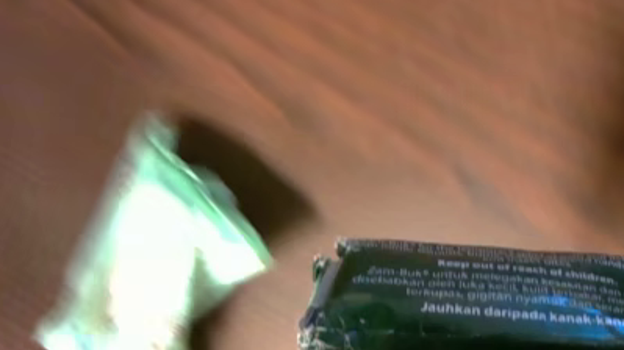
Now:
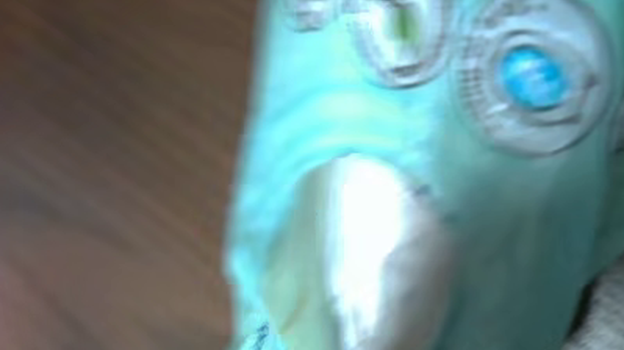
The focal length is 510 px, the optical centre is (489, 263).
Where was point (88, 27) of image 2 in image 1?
[35, 265]
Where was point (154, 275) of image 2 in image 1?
out of view
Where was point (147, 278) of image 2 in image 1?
out of view
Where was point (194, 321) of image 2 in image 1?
out of view
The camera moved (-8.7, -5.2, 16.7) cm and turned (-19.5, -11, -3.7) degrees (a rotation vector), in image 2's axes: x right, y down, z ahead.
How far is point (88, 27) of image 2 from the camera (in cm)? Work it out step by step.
In image 1: (35, 265)
Lens distortion: too large to triangulate
Depth by eye ≈ 11.3 cm
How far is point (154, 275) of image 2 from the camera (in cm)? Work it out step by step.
In image 1: out of view, so can't triangulate
Depth by eye ≈ 14.8 cm
